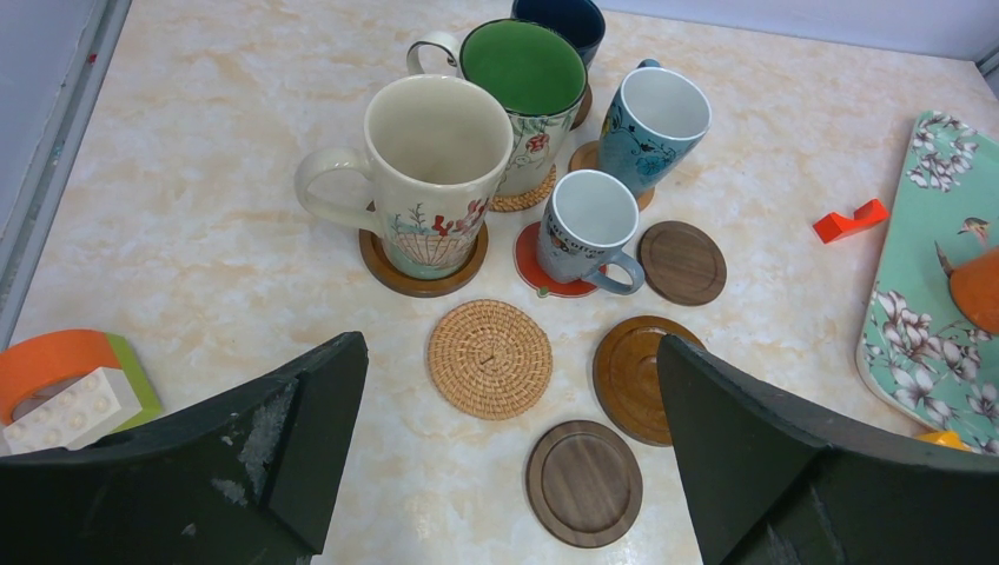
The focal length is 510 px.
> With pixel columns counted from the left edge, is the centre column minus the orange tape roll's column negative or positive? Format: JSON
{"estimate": "positive"}
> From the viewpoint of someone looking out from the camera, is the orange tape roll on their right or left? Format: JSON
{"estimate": "left"}
